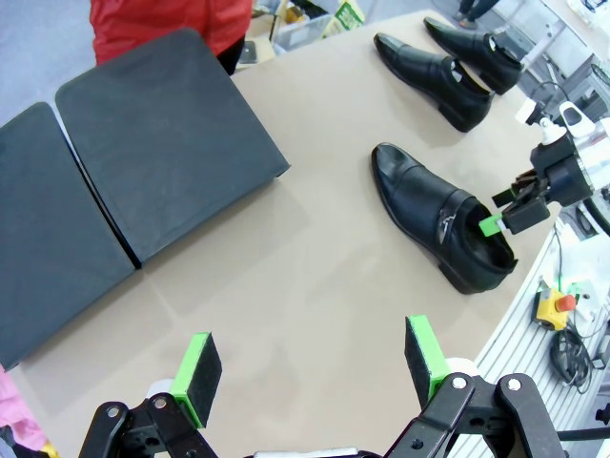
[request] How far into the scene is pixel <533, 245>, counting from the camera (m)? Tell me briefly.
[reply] It's roughly 0.569 m from the lens.
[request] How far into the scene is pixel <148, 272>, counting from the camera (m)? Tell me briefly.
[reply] It's roughly 0.399 m from the lens.
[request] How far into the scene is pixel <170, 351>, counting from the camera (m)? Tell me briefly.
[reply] It's roughly 0.374 m from the lens.
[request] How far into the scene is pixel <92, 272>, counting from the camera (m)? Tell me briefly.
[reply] It's roughly 0.321 m from the lens.
